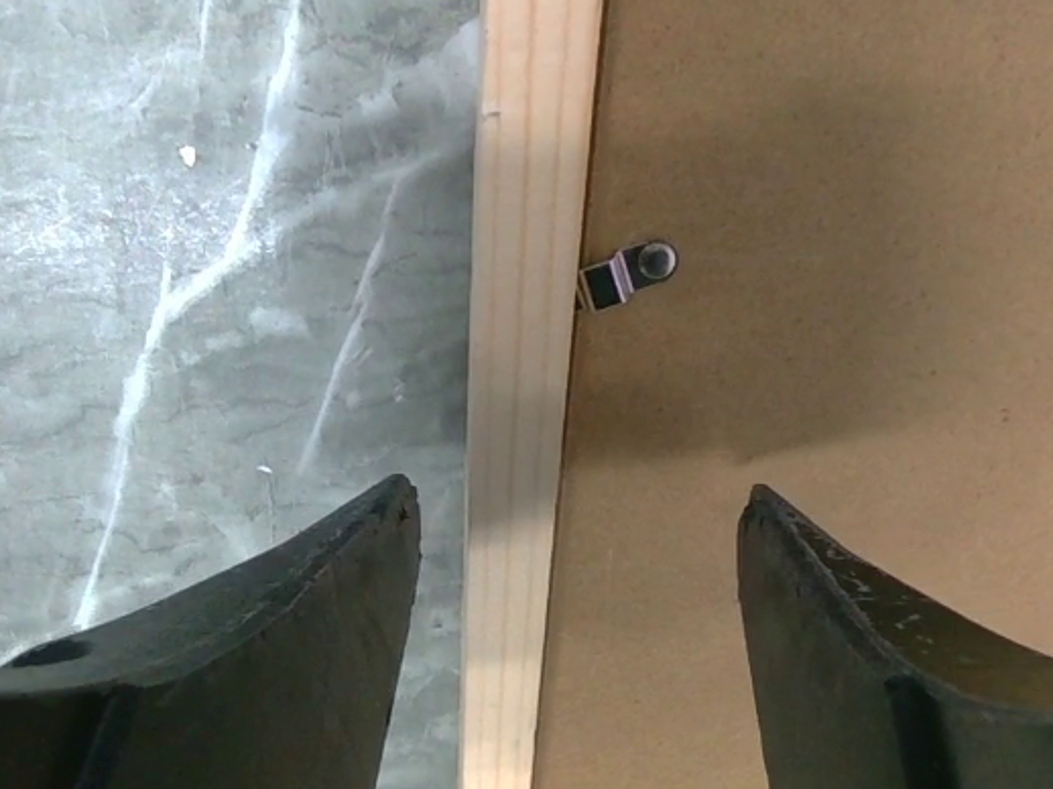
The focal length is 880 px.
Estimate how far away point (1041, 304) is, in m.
0.161
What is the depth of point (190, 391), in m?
0.150
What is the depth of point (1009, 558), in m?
0.193
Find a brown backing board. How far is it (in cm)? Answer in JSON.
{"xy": [1043, 149], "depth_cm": 14.5}
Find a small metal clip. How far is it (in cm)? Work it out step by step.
Position in the image: (643, 265)
Endpoints: (576, 298), (676, 252)
Size in the image = √((676 - 576)² + (298 - 252)²) = 110 px
Physical size ≈ 1.8 cm
Distance = focal length · physical size / size in the image = 880 · 1.8 / 110 = 14.4 cm
